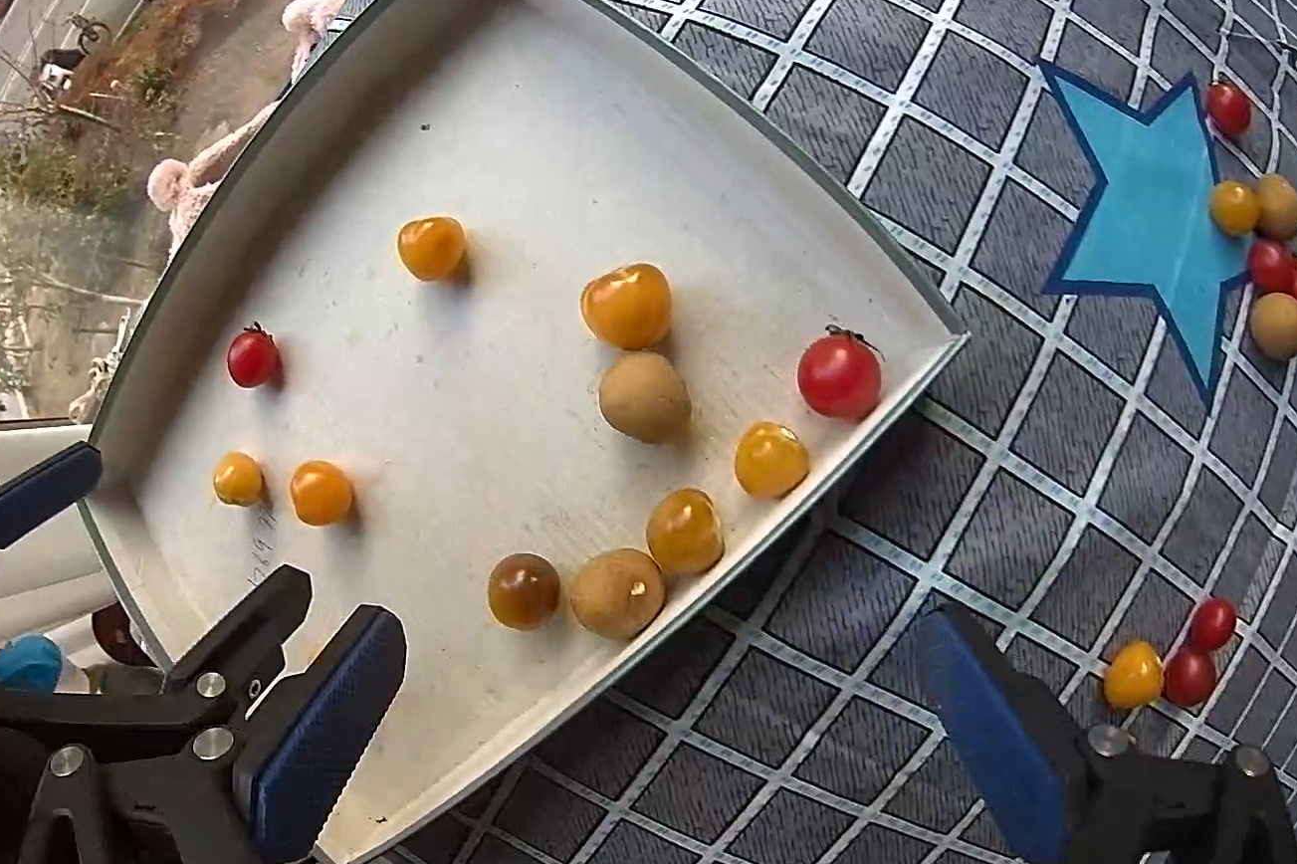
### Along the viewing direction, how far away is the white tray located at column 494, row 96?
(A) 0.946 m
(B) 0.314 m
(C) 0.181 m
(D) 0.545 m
C

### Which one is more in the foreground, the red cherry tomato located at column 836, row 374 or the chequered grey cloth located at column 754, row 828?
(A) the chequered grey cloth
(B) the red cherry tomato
B

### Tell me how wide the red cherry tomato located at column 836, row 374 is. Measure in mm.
23 mm

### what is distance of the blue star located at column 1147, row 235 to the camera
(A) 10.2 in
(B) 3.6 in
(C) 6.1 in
C

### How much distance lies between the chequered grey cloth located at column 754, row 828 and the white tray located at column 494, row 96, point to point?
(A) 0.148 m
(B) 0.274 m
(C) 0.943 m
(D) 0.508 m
B

